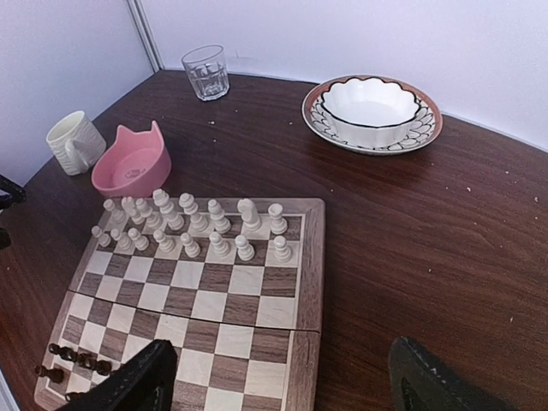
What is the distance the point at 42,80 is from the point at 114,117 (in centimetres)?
22.2

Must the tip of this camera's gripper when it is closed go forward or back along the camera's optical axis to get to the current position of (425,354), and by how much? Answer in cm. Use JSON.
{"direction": "back", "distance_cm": 1.8}

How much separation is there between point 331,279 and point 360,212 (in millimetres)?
89

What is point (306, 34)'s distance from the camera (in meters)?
0.48

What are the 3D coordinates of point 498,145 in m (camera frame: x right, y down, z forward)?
(0.348, -0.090, 0.362)

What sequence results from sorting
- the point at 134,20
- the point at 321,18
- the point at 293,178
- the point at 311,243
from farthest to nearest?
the point at 134,20
the point at 321,18
the point at 293,178
the point at 311,243

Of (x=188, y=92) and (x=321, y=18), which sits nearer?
(x=321, y=18)

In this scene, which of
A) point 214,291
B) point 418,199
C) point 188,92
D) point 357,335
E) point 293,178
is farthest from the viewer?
point 188,92

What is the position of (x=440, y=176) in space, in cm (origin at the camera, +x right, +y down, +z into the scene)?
(21.1, -3.4, 33.8)

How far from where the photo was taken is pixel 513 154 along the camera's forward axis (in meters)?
0.35

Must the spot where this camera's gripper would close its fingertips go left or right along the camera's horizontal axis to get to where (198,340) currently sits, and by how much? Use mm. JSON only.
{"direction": "left", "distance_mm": 71}

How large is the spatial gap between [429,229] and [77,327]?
1.315ft

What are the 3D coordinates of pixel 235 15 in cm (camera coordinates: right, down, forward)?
(-8.9, -39.4, 52.1)

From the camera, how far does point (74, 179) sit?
1.485 ft

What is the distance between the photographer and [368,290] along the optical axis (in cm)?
26.1

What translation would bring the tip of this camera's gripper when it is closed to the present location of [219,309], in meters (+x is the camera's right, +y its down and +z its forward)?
(-0.054, 0.040, 0.152)

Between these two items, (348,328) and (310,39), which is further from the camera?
(310,39)

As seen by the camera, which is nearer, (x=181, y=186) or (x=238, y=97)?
(x=181, y=186)

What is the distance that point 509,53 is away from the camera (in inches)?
12.01

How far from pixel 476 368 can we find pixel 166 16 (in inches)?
34.72

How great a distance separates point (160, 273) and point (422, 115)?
0.39m

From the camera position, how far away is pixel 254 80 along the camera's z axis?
1.872ft

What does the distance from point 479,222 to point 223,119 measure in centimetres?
42.3

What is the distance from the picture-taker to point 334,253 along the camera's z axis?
293 millimetres

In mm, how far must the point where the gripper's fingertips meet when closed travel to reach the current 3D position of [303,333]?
140

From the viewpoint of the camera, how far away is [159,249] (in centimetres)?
29.4

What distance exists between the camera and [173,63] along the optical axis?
2.399ft
